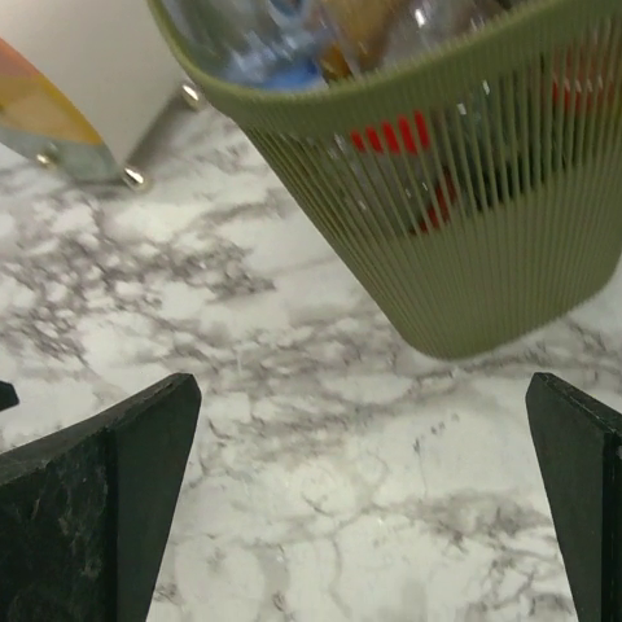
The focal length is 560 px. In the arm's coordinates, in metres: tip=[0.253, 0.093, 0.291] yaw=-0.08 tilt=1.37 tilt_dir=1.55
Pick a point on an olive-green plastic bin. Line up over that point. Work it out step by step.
Olive-green plastic bin: at (463, 162)
Spot straight below the gripper: (479, 522)
Gap right in the image ~ 0.030 m, ignoring height (the point only appears left of the landing spot because of the viewpoint)
Gap up in the image ~ 0.116 m
Image right, in the arm's axes = (cos(yaw), sin(yaw)) = (cos(-0.08), sin(-0.08)) = (0.997, -0.080)
Image up, in the arm's axes = (-sin(yaw), cos(yaw)) = (0.080, 0.997)
Move = gap right * image right + gap up * image up = 0.030 * (0.997, -0.080) + 0.116 * (0.080, 0.997) = (0.039, 0.113) m
New position = tip + move = (0.253, 0.093) + (0.039, 0.113) = (0.292, 0.206) m
Length of the move = sqrt(0.039**2 + 0.113**2) = 0.120 m
Lined up before moving (within 0.02 m)? 0.120 >= 0.02, so no
